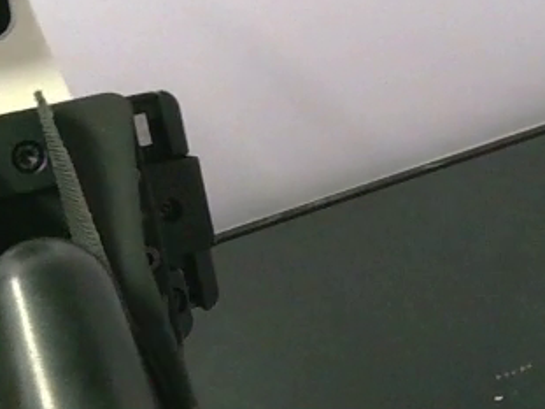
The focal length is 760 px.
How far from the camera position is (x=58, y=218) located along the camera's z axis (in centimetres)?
18.0

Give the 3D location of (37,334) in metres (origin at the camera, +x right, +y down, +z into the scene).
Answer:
(-0.037, 0.021, 0.120)

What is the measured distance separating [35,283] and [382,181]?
694 millimetres

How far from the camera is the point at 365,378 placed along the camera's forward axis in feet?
1.935

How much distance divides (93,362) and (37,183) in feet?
0.234

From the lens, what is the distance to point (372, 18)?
2.462 ft

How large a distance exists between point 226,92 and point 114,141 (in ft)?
1.837

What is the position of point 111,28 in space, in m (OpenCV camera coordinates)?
(-0.138, -0.149, 0.652)

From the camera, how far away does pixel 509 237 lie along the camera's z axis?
706 millimetres

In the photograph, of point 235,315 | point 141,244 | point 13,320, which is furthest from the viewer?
point 235,315

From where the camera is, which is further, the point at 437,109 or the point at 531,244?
the point at 437,109

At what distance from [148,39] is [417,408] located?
38.3 cm

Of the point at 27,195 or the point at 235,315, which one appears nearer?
the point at 27,195

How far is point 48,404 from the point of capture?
4.43 inches

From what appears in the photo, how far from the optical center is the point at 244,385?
59.5 cm

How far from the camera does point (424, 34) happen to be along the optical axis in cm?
78.5

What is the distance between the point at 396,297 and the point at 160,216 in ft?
1.568

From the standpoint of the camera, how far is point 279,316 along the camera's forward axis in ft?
2.144

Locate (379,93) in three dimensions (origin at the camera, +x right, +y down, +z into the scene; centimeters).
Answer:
(11.2, -11.5, 79.9)

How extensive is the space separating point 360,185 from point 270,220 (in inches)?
5.44

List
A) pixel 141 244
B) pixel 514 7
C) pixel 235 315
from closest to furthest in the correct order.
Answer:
pixel 141 244
pixel 235 315
pixel 514 7

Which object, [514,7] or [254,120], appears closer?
[254,120]

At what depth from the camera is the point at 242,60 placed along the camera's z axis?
0.718m
